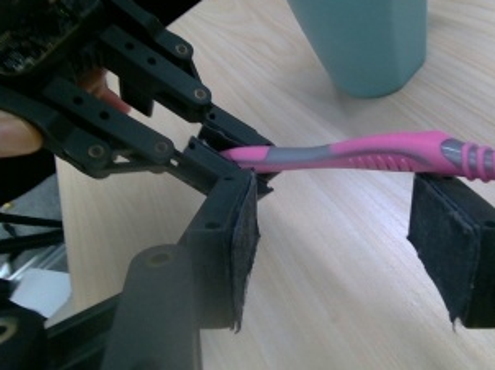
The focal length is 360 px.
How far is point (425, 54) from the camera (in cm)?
25.0
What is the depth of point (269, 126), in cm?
28.1
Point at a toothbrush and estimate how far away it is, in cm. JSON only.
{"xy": [366, 153], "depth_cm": 10.4}
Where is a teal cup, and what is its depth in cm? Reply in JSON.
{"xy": [356, 27], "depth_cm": 20.0}
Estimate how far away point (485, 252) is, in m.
0.070
